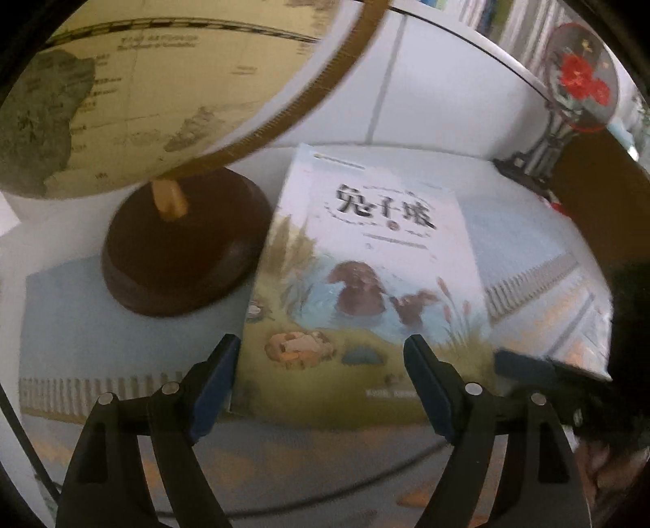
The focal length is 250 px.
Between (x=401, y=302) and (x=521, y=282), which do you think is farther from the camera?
(x=521, y=282)

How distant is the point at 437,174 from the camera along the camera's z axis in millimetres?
272

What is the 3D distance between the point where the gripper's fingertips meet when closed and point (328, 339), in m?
0.009

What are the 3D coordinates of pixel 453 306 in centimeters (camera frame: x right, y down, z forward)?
(9.7, 2.6, 16.5)

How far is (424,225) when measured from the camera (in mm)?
205

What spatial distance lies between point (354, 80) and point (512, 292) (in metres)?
0.269

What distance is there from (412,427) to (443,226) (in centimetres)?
17.1

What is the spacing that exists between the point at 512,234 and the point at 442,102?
0.620 ft

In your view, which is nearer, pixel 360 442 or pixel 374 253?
pixel 360 442

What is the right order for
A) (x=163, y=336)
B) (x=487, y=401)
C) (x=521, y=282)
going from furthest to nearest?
(x=521, y=282) → (x=163, y=336) → (x=487, y=401)

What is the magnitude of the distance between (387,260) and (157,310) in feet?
0.538

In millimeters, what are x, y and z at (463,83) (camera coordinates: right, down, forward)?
(179, -240, 210)

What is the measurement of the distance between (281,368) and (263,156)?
0.699 ft

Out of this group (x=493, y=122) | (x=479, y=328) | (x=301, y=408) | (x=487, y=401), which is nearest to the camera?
(x=487, y=401)

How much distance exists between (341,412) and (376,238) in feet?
0.411

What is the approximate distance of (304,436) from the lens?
4.69 inches

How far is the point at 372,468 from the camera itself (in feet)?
0.368

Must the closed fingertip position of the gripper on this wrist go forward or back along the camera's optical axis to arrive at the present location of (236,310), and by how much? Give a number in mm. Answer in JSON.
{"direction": "forward", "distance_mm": 22}

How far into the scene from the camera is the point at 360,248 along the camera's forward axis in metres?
0.177

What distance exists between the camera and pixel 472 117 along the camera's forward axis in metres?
0.262

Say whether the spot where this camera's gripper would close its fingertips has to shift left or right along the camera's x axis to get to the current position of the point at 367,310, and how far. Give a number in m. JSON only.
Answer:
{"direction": "right", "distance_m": 0.028}

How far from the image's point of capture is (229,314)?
0.494 feet

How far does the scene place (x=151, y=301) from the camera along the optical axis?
0.138m

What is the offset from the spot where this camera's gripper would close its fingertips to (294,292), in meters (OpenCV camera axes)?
(-0.017, -0.022, 0.018)

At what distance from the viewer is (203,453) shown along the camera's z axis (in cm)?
10.3

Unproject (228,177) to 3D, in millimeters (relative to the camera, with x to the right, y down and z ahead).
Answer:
(-80, -79, 188)

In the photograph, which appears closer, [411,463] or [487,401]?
[487,401]
